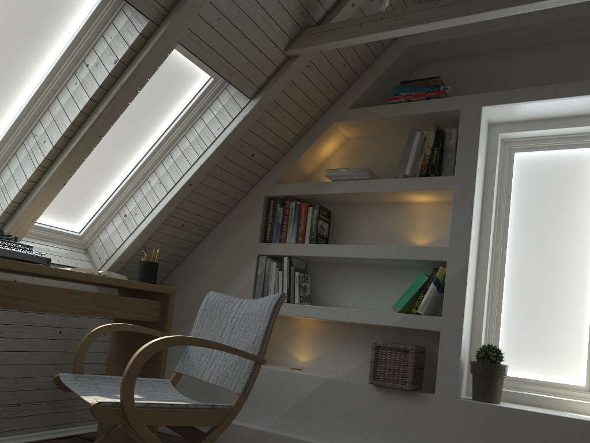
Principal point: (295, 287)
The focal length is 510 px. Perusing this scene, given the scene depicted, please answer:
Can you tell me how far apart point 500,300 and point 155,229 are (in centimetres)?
177

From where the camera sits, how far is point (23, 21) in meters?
1.81

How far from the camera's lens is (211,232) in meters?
2.99

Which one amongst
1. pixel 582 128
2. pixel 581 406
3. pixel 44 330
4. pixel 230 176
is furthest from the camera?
pixel 230 176

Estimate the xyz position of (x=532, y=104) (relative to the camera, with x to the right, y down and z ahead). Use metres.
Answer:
(1.05, -0.81, 2.23)

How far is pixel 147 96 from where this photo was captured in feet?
7.67

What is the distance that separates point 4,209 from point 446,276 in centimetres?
191

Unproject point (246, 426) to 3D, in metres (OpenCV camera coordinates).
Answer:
(-0.25, 0.72, 2.63)

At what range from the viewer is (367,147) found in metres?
2.79

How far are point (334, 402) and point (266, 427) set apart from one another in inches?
16.3

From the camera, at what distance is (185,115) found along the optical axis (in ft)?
8.09

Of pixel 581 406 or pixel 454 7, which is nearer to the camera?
pixel 454 7

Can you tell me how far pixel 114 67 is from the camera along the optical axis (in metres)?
1.86

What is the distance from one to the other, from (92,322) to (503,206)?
2204 millimetres

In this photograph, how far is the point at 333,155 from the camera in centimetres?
289

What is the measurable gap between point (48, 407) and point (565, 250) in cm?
262

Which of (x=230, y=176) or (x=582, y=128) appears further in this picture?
(x=230, y=176)

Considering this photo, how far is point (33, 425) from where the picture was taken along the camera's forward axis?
245cm

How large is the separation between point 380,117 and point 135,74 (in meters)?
1.23

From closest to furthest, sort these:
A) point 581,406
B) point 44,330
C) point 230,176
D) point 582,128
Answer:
point 581,406, point 582,128, point 44,330, point 230,176

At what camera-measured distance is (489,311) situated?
2.46 meters

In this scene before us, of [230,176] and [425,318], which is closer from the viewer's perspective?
[425,318]

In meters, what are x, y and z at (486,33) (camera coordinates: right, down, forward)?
(0.89, -1.18, 2.35)
